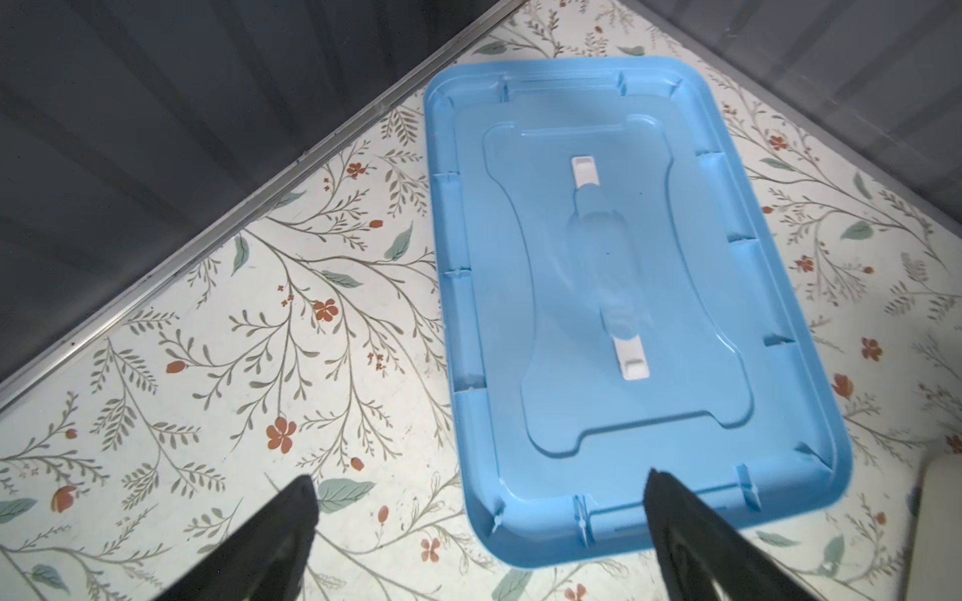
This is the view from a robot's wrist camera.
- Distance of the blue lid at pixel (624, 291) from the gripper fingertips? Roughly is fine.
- 19 centimeters.
